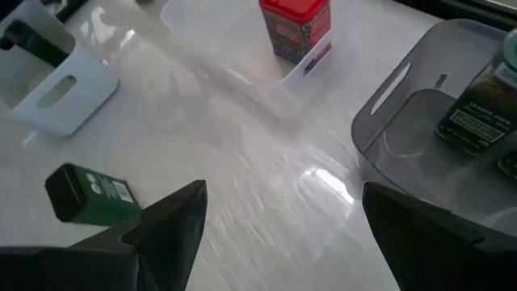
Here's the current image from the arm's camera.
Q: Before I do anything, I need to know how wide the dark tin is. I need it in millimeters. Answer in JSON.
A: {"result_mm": 55}
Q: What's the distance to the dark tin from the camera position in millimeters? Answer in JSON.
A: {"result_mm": 248}
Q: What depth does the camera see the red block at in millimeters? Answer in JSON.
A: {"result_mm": 263}
